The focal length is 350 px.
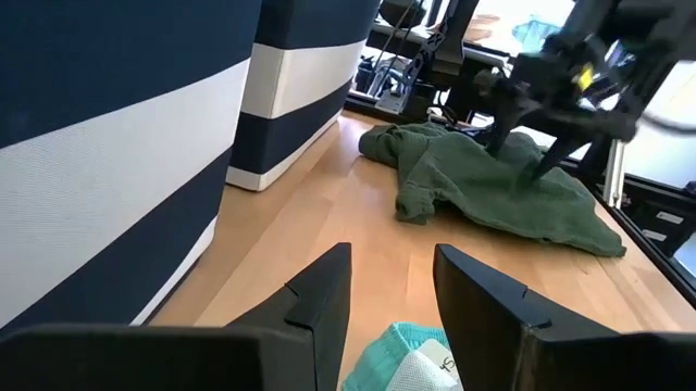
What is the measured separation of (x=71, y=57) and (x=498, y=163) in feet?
1.432

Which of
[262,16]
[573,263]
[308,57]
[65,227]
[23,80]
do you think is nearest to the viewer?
[23,80]

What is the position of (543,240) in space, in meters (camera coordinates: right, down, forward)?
(0.236, 0.050, 0.430)

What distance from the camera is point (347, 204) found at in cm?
39.7

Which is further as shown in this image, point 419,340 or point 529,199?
point 529,199

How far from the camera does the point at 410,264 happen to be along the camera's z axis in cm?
33.3

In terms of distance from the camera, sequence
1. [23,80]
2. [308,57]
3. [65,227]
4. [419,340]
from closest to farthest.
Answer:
[23,80] → [65,227] → [419,340] → [308,57]

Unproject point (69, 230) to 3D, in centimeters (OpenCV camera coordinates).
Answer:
(-10.2, 1.1, 12.6)

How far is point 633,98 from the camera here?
344 millimetres

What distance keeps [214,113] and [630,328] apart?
40.5 cm

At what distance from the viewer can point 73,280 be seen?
0.452ft

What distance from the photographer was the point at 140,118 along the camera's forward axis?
0.142 meters

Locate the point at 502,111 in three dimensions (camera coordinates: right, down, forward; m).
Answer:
(0.189, -0.110, 0.436)

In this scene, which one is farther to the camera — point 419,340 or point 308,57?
point 308,57

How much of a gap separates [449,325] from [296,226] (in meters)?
0.262

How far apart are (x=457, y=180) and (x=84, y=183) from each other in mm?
391

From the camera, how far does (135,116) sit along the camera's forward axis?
0.138m

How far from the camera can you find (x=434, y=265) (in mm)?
105

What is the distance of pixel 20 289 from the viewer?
11.4cm

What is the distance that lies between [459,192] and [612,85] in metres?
0.197

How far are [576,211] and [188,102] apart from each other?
17.89 inches

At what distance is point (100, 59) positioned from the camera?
11.0cm

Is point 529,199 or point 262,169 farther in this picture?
point 529,199
